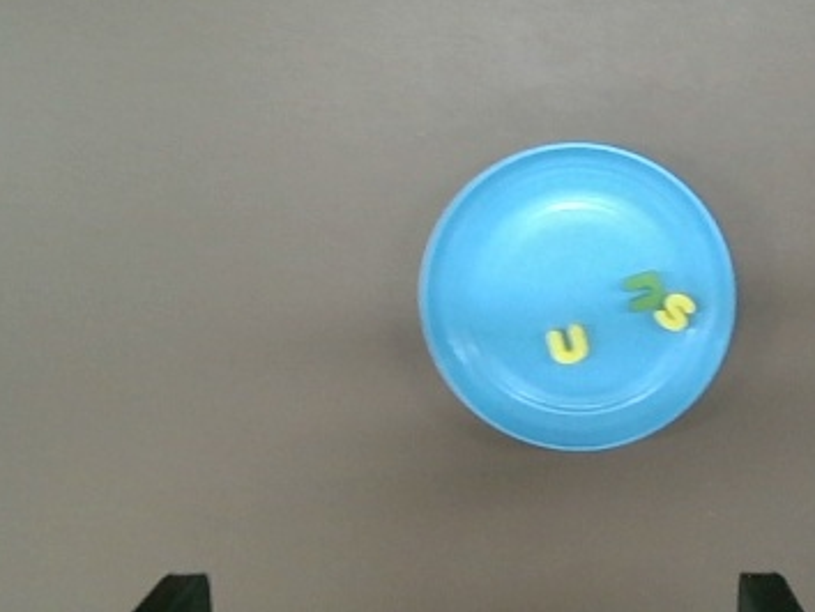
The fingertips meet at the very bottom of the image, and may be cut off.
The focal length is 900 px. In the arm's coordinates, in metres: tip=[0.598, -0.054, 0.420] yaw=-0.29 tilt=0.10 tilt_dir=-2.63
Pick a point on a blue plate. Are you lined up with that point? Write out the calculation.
Blue plate: at (523, 245)
Spot straight below the gripper: (563, 249)
Gap right in the image ≈ -0.026 m
Gap up in the image ≈ 0.003 m
Image right, in the arm's axes = (cos(yaw), sin(yaw)) = (cos(-0.29), sin(-0.29)) = (0.958, -0.286)
Image up, in the arm's axes = (-sin(yaw), cos(yaw)) = (0.286, 0.958)
Move = gap right · image right + gap up · image up = -0.026 · (0.958, -0.286) + 0.003 · (0.286, 0.958) = (-0.024, 0.010) m
Target = tip + move = (0.598, -0.054) + (-0.024, 0.010) = (0.574, -0.044) m
Length of the move = √((-0.024)² + 0.010²) = 0.026 m
Lined up (within 0.02 m)? 0.026 ≥ 0.02, so no
